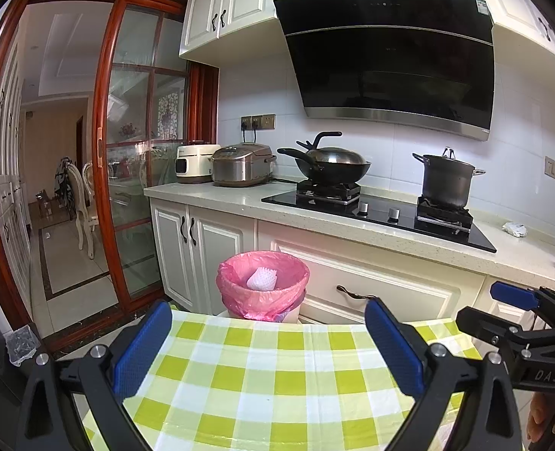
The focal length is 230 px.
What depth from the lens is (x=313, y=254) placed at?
713 millimetres

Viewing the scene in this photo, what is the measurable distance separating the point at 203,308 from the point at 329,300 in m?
0.728

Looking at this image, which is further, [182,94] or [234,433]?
[182,94]

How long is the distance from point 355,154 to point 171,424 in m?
0.959

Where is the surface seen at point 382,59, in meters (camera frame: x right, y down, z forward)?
(0.428, -0.671, 0.701)

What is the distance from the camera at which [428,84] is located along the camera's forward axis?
667mm

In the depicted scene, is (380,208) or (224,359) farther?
(380,208)

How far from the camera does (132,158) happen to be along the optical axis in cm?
119.2

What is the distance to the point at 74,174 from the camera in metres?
1.626

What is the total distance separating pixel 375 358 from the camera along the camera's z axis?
402mm

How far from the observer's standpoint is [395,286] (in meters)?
0.586

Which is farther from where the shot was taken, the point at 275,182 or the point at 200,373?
the point at 275,182

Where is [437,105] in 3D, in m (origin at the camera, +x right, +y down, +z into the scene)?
(0.662, -0.503, 0.707)

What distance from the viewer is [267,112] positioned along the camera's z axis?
1.304 meters

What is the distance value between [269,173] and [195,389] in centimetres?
107.9

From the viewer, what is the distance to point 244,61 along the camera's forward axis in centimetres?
126.7

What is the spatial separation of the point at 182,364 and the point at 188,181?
106.2 cm

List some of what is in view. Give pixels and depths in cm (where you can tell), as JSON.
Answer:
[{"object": "crumpled white wrapper", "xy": [515, 229]}, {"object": "pink liner", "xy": [263, 286]}, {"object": "clear bag", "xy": [22, 345]}, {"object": "sliding glass door", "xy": [133, 176]}, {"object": "black hob", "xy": [380, 214], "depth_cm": 70.4}, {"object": "lidded wok", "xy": [330, 164], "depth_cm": 78.0}]
